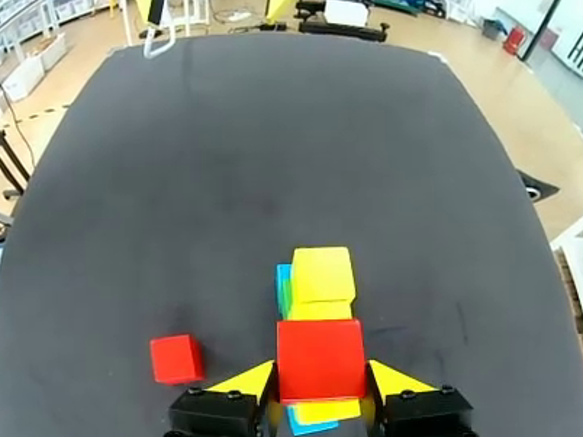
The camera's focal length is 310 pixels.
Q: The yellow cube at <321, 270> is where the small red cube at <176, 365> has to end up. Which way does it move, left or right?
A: right
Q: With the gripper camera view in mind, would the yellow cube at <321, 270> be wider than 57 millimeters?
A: no
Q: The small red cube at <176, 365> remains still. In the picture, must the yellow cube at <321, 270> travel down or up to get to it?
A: down
